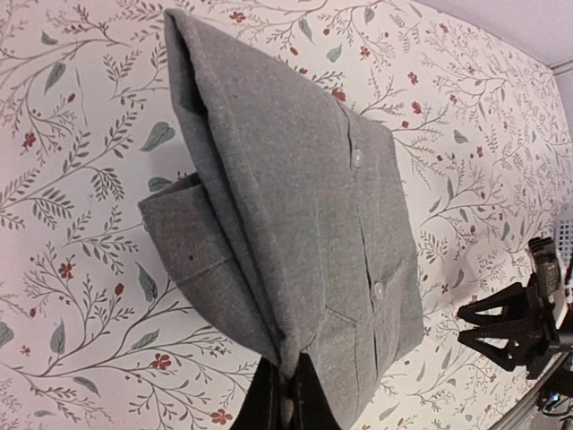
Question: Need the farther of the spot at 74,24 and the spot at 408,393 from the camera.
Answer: The spot at 408,393.

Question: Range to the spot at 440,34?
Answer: Approximately 352 millimeters.

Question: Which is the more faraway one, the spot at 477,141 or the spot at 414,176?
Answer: The spot at 477,141.

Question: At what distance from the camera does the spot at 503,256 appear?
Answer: Approximately 363 millimeters.

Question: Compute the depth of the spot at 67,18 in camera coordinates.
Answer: Approximately 199 millimeters.

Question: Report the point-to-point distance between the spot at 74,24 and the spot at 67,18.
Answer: Approximately 13 millimeters.

